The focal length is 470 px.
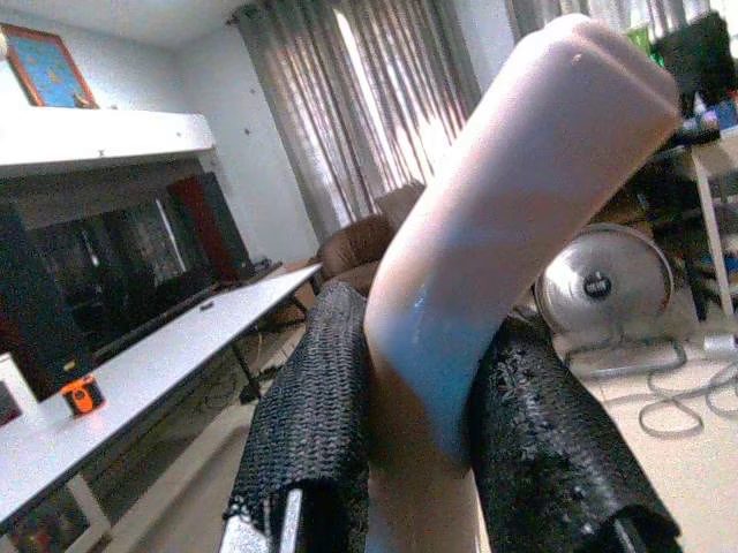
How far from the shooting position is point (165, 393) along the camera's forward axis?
1062 mm

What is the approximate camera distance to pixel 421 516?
82 millimetres

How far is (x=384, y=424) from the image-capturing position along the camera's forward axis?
76 millimetres

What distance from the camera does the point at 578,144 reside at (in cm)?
6.5

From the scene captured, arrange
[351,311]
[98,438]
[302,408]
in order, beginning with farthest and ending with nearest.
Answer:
[98,438] > [351,311] > [302,408]

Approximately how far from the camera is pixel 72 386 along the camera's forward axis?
1.13m

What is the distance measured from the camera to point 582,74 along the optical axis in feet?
0.21

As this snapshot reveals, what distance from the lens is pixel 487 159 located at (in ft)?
0.22

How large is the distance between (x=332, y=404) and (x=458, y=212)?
32mm

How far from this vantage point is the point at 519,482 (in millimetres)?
58

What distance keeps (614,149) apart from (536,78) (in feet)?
0.05

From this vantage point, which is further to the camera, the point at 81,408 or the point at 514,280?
the point at 81,408

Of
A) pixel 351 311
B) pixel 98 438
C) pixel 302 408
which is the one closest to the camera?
pixel 302 408

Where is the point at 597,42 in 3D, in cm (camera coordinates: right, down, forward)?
(3.1, -3.2, 6.4)

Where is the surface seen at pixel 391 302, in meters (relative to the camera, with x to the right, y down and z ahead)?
(0.003, 0.005, 0.072)

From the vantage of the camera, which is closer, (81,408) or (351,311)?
(351,311)

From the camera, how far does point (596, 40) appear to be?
64mm

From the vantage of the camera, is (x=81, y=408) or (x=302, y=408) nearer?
(x=302, y=408)

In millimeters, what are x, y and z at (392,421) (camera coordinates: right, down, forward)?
(4, 24, 75)

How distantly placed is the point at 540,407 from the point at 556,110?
4.0 centimetres

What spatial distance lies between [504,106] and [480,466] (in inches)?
2.06

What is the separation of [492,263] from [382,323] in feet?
0.06
